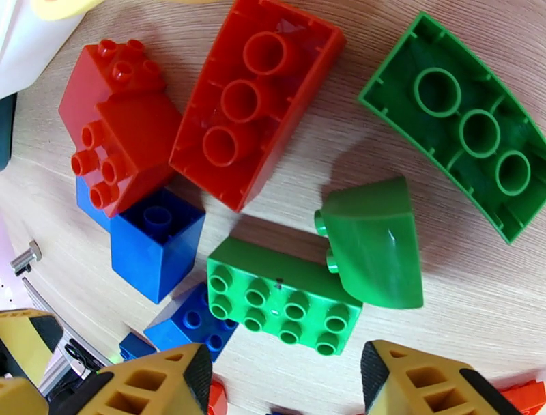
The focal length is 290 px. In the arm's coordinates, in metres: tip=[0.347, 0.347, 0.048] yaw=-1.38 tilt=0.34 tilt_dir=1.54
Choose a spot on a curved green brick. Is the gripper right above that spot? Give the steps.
Curved green brick: pixel (371, 241)
Going straight down, the gripper lands at: (305, 320)
Offset right in the picture ~ 0.020 m
Offset up in the picture ~ 0.044 m
Picture right, in the arm's axes = (cos(yaw), sin(yaw)) = (cos(-1.38), sin(-1.38)) = (0.190, -0.982)
Picture up, in the arm's axes = (-sin(yaw), cos(yaw)) = (0.982, 0.190)
Move = offset right * picture right + offset up * picture up = 0.020 * (0.190, -0.982) + 0.044 * (0.982, 0.190) = (0.047, -0.011) m
Goal = tip + move = (0.347, 0.347) + (0.047, -0.011) = (0.394, 0.336) m
Length of the move = sqrt(0.047**2 + (-0.011)**2) = 0.048 m
Lined up (within 0.02 m)? 0.048 >= 0.02, so no
